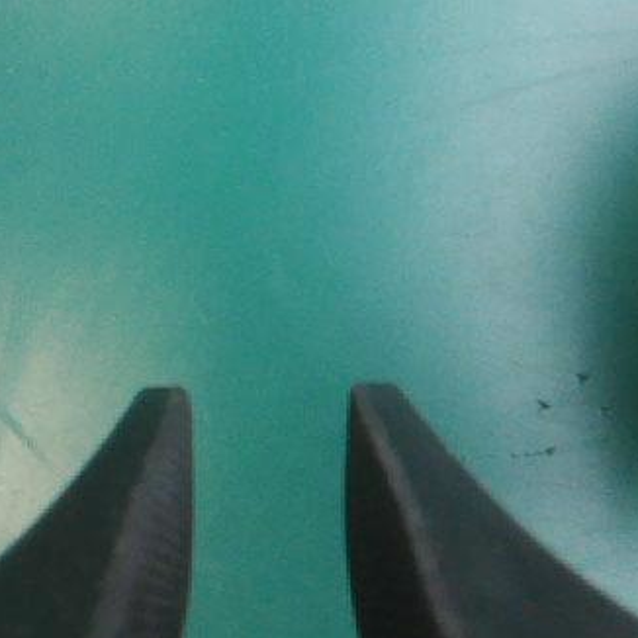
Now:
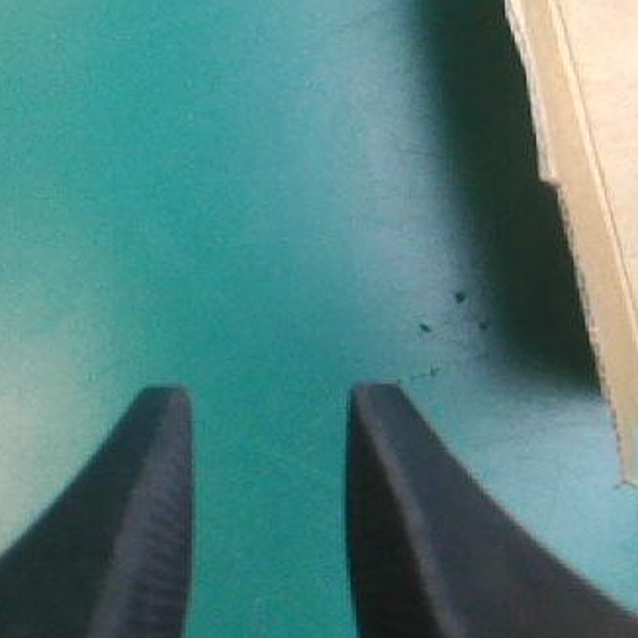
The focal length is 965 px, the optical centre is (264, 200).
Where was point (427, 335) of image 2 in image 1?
[545, 412]
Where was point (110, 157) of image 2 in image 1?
[243, 200]
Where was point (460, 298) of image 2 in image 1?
[583, 379]
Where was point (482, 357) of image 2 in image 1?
[600, 441]
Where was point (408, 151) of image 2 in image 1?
[541, 224]
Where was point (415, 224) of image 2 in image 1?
[542, 297]
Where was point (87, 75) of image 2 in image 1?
[228, 118]
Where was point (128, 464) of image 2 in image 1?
on the gripper
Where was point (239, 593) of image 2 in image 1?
out of view
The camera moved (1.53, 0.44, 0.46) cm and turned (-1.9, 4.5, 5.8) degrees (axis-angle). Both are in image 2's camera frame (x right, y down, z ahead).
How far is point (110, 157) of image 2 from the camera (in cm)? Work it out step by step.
Same point in image 1: (243, 200)
Lens distortion: small
Without the rotation = (243, 200) rotated by (1.9, -4.5, -5.8) degrees = (165, 174)
Disparity in x = 165 - 110 = 55 px
Pixels from centre = 165 - 264 = -99 px
Depth = (focal length · move right - pixels from centre · move ahead) / disparity = (965 · 1.53 - (-99) · 0.46) / 55 = (1476.45 - (-45.54)) / 55 = 1521.99 / 55 = 27.7 cm
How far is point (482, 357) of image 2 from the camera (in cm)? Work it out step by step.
Same point in image 1: (600, 441)
Lens distortion: small
Without the rotation = (600, 441) rotated by (1.9, -4.5, -5.8) degrees = (535, 372)
Disparity in x = 535 - 482 = 53 px
Pixels from centre = 535 - 264 = 271 px
Depth = (focal length · move right - pixels from centre · move ahead) / disparity = (965 · 1.53 - 271 · 0.46) / 53 = (1476.45 - 124.66) / 53 = 1351.79 / 53 = 25.5 cm
